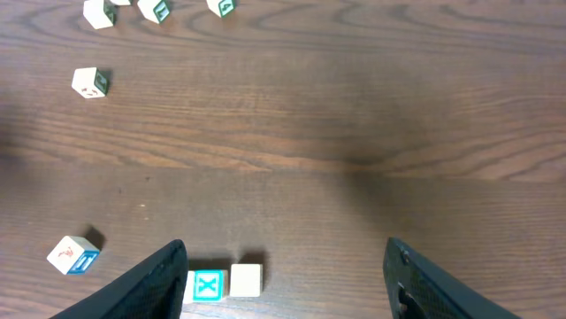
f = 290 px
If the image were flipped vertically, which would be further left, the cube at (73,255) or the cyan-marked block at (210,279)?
the cube
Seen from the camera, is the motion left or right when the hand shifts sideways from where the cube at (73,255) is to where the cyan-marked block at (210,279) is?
right
